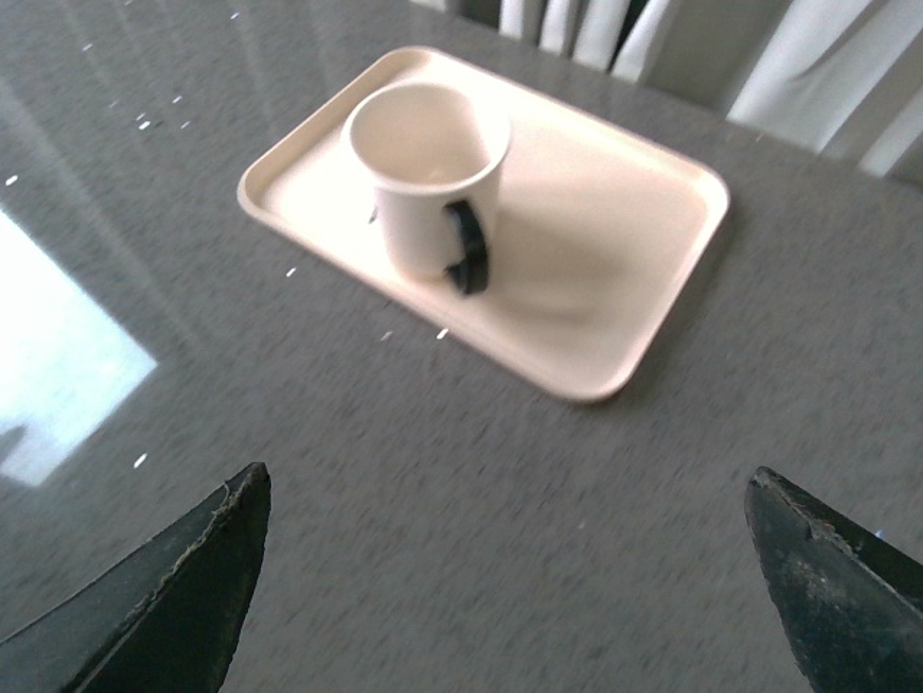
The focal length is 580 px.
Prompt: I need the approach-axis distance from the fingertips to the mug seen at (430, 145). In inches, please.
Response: 11.5 inches.

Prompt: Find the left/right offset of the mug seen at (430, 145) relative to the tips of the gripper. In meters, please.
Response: Left 0.028 meters.

